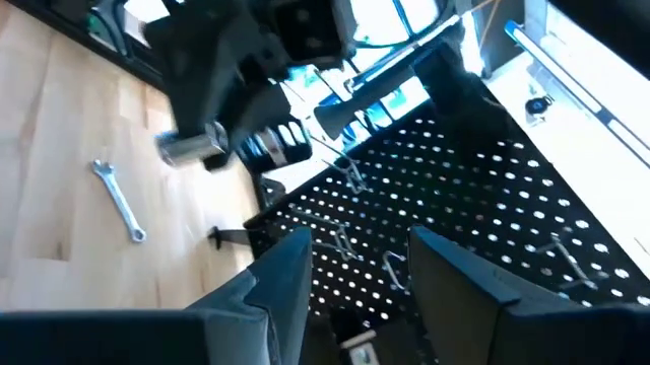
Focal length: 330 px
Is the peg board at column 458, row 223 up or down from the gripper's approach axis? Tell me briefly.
Move down.
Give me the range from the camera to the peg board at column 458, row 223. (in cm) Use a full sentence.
The peg board at column 458, row 223 sits about 38 cm away.
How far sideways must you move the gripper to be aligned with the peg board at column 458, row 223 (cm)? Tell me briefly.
Something like 13 cm right.
